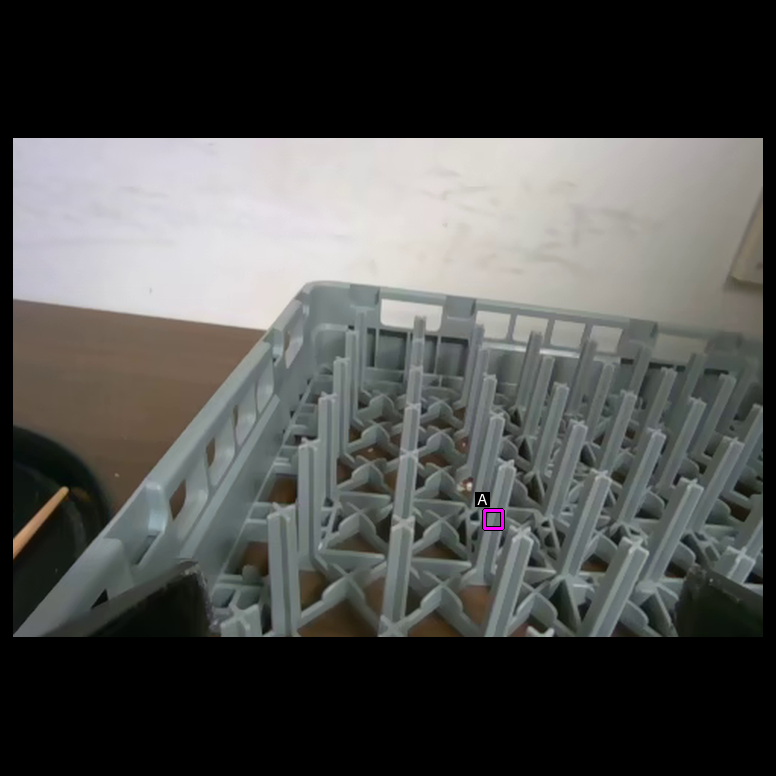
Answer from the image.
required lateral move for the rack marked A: right
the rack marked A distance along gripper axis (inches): 6.3
